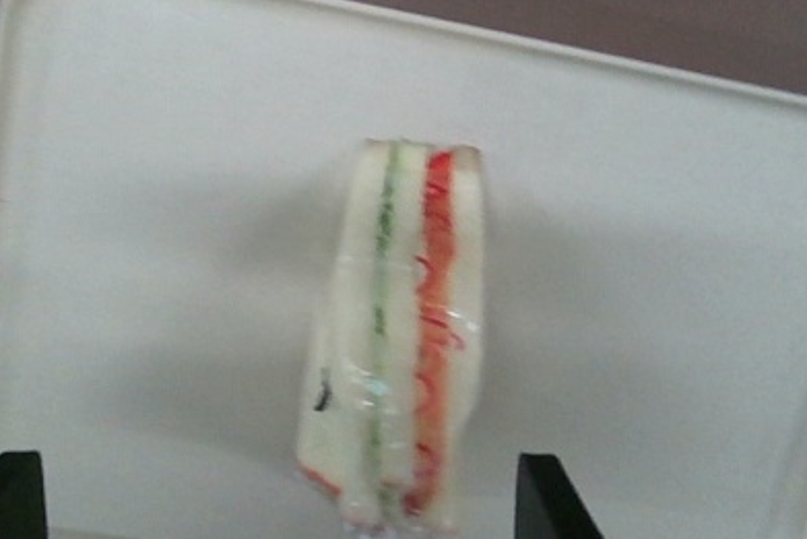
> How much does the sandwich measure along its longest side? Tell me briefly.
Roughly 0.143 m.
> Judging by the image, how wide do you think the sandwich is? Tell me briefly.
Just about 0.061 m.
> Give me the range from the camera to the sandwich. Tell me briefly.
Its depth is about 0.274 m.
